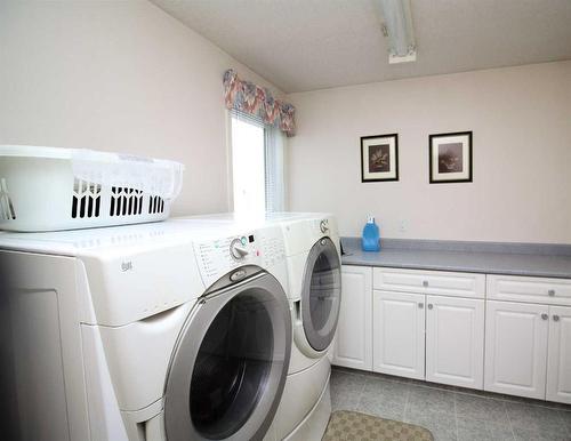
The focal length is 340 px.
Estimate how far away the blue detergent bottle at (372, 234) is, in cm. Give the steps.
Opposite edges: (371, 216), (370, 251)
True size: about 29.4 cm
Apparent size = sqrt((371 - 370)^2 + (251 - 216)^2) = 35 px
Distance from the camera = focal length * true size / apparent size = 340 * 29.4 / 35 = 285.6 cm
